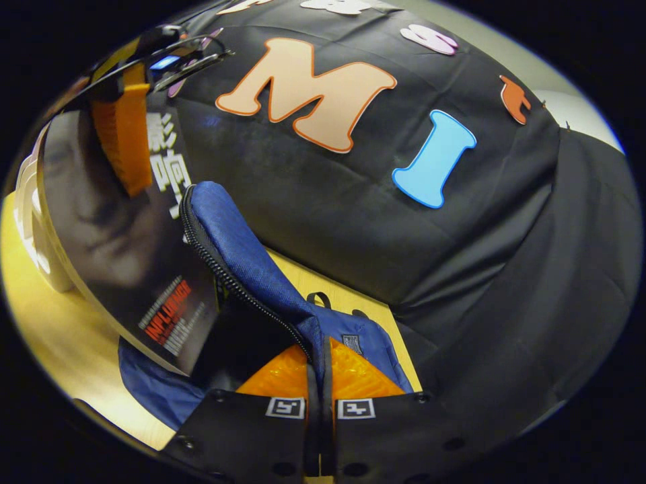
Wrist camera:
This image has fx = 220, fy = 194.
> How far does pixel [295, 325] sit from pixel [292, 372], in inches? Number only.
1.3
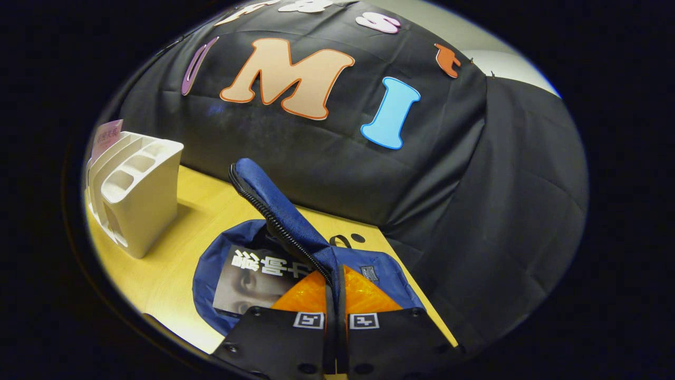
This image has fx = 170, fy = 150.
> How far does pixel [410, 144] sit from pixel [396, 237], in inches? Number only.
19.3
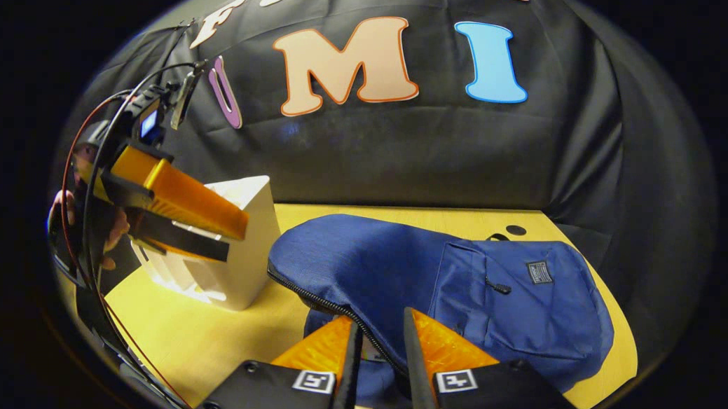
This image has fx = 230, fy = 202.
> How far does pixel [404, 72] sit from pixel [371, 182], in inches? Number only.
14.2
